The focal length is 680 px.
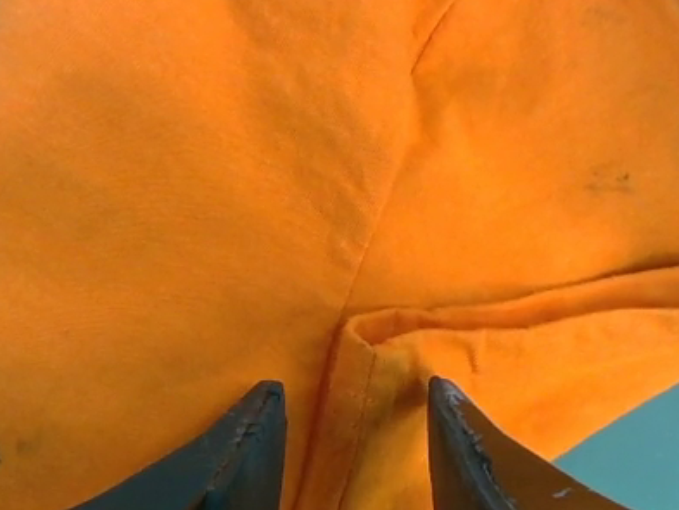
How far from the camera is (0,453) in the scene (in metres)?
0.130

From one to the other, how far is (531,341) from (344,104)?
7.1cm

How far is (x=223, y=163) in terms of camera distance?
14.9 cm

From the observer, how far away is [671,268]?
18.3 cm

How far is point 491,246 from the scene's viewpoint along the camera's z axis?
0.165 meters

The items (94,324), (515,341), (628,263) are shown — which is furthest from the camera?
(628,263)

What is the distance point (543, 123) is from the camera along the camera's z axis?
16.8 centimetres

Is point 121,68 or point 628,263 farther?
point 628,263

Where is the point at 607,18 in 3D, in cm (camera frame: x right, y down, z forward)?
(6.6, -5.8, 16.9)

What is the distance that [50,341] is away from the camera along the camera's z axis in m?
0.135

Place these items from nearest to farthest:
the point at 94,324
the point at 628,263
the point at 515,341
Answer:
the point at 94,324 → the point at 515,341 → the point at 628,263

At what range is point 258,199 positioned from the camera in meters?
0.152

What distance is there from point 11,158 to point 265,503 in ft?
0.265

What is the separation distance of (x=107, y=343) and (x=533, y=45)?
12.1 centimetres

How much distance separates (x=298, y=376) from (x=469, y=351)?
0.130 ft

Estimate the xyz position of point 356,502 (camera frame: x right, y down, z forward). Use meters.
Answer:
(0.004, 0.054, 0.143)

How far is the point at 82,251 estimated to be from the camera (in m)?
0.137

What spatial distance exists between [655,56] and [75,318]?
0.499ft

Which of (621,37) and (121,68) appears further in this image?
(621,37)

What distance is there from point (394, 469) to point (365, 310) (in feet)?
0.121

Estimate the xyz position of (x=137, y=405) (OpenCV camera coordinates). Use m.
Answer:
(-0.043, 0.032, 0.142)

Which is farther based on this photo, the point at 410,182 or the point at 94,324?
the point at 410,182

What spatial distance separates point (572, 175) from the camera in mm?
171
